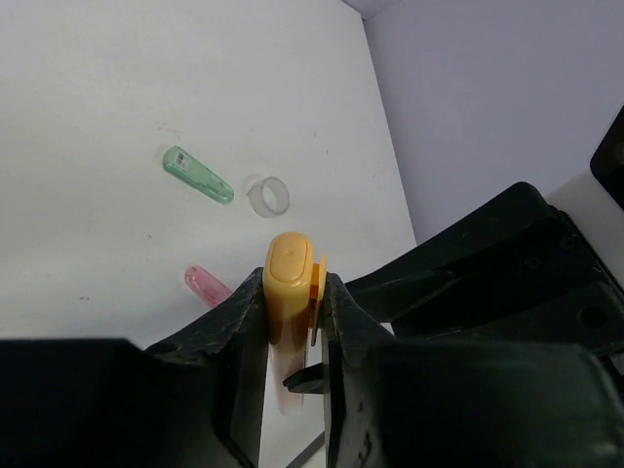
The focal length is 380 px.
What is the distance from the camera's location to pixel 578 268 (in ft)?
0.490

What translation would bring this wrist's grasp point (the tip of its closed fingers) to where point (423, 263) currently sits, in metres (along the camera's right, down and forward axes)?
(0.054, -0.005, 0.014)

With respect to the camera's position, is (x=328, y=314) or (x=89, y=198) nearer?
(x=328, y=314)

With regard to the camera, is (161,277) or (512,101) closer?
(161,277)

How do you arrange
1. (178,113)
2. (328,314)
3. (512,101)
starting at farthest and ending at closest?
(512,101)
(178,113)
(328,314)

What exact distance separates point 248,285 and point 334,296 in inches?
1.16

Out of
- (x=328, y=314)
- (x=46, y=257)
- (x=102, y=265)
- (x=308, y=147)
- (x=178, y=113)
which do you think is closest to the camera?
(x=328, y=314)

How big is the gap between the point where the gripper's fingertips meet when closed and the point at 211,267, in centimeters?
26.5

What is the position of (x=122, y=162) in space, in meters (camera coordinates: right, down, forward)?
(-0.170, -0.067, 0.341)

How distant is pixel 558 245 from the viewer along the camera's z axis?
0.513 feet

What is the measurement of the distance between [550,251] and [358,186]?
52.6 centimetres

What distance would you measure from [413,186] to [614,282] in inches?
28.68

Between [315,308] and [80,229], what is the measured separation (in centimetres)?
25.7

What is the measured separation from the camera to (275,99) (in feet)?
1.750

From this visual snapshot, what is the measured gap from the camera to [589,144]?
66.3 cm

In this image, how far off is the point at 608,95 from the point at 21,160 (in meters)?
0.821

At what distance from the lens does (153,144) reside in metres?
0.369

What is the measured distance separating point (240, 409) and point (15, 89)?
0.322 metres

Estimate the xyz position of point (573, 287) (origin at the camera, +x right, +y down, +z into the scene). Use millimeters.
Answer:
(102, 19, 148)

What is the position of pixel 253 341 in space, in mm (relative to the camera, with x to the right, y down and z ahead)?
(-16, 29, 105)

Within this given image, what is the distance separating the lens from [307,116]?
590mm

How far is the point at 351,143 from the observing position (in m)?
0.685

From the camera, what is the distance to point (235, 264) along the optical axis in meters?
0.422

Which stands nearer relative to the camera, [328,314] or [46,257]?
[328,314]

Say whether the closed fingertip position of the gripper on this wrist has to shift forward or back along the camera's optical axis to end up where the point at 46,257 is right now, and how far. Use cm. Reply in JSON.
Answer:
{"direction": "forward", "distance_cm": 13.1}

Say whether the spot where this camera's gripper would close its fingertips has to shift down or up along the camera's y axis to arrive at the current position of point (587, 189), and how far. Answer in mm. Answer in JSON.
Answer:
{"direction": "up", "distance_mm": 38}

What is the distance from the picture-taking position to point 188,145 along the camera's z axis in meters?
0.402
